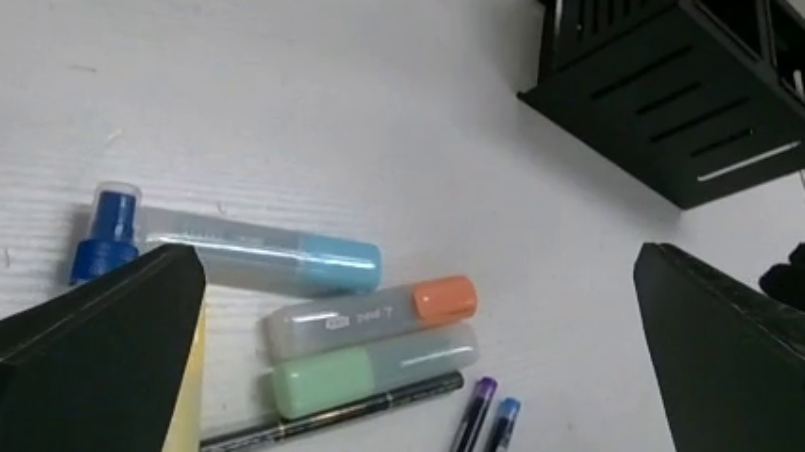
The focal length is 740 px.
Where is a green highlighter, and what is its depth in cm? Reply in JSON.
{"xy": [323, 381], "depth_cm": 31.5}
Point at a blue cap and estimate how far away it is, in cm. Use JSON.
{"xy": [336, 264], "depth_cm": 33.9}
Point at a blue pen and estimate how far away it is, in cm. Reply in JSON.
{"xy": [504, 424], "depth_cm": 38.5}
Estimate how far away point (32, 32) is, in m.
0.301
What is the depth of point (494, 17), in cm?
51.0
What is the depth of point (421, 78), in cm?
44.3
